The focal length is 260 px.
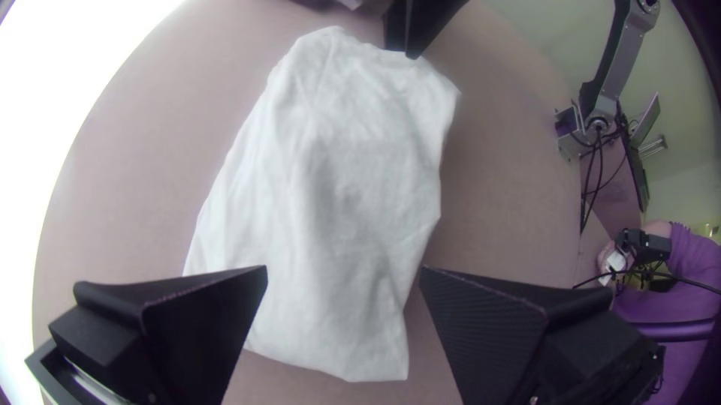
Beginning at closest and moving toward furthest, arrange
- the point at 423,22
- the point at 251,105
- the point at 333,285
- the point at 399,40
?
1. the point at 333,285
2. the point at 423,22
3. the point at 251,105
4. the point at 399,40

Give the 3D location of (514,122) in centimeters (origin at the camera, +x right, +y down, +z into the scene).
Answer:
(25.9, -12.8, 31.3)

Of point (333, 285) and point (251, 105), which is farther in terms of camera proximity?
point (251, 105)

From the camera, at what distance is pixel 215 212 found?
17.5cm

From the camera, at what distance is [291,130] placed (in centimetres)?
16.2

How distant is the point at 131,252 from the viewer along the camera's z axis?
0.576 feet

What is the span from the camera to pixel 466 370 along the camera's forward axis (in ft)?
0.22

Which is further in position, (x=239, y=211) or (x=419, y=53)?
(x=419, y=53)

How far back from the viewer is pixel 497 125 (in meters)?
0.30

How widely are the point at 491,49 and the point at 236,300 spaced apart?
50.7 centimetres

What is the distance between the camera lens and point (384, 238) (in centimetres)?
16.3

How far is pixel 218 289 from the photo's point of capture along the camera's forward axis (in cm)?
6.7

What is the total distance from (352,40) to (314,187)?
0.548 feet

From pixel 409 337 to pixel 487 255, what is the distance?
0.13m

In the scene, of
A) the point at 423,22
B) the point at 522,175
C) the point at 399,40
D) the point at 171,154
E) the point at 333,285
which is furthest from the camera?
the point at 522,175

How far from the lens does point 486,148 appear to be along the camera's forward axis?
286 millimetres

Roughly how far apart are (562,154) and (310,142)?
467 mm

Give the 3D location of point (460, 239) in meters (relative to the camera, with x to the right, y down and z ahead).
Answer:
(0.126, 0.034, 0.253)

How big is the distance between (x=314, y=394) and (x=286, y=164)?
20.3 centimetres

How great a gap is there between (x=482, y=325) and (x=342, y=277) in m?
0.10

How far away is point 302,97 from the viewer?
0.17m

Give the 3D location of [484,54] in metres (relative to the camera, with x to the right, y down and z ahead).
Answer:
(0.237, -0.257, 0.330)

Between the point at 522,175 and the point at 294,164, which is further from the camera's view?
the point at 522,175
